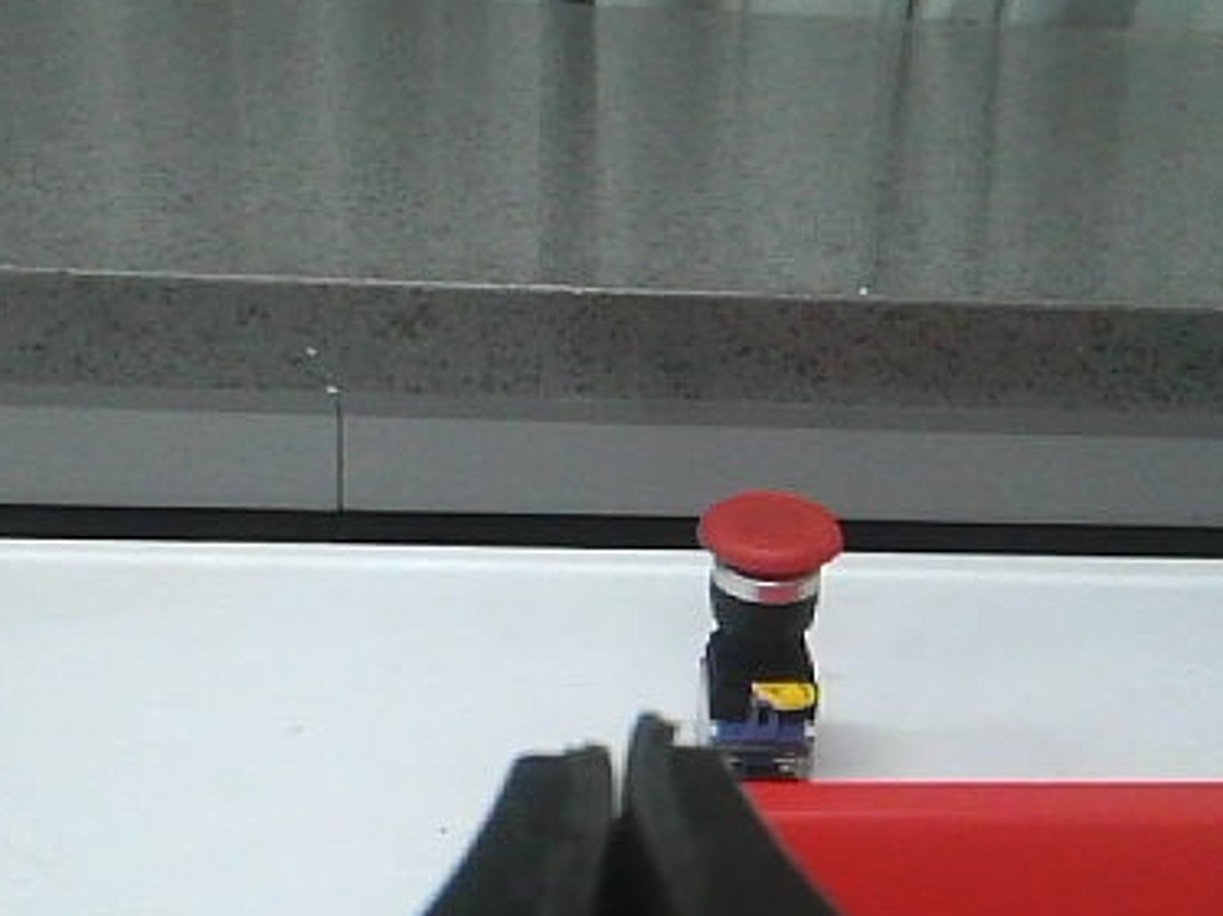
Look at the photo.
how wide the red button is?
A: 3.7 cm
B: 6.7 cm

A

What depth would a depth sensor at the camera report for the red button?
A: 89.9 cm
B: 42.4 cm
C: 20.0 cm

B

